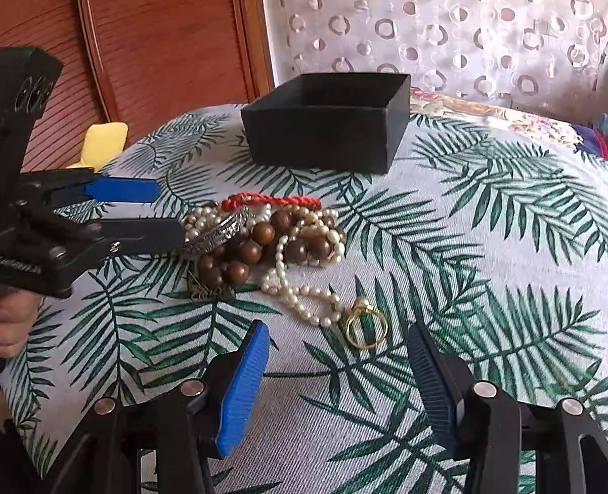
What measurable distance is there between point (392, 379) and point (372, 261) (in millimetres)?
73

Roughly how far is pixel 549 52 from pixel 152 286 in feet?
7.120

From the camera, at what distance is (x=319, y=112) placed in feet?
0.725

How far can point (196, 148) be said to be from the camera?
1.168ft

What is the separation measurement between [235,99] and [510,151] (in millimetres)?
1277

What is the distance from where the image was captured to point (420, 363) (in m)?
0.094

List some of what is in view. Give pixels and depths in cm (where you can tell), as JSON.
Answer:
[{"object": "pearl strand", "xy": [300, 299]}, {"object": "gold ring", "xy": [365, 327]}, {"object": "yellow plush toy", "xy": [105, 140], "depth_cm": 57.8}, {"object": "wooden headboard", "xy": [138, 11]}]

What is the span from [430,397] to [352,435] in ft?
0.154

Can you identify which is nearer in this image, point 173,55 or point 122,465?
point 122,465

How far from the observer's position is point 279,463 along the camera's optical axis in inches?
4.18

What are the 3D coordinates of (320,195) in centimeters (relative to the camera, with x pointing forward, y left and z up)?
(23.4, -1.2, 3.9)

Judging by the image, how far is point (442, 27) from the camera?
142.5 centimetres

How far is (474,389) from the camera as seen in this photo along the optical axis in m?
0.068

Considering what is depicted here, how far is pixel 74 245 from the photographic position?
0.106 meters

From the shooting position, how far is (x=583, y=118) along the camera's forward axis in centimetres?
125.7

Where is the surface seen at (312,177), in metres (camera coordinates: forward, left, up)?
(0.255, -0.007, 0.057)

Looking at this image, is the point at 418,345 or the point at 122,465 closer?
the point at 122,465

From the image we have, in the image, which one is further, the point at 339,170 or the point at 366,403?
the point at 339,170
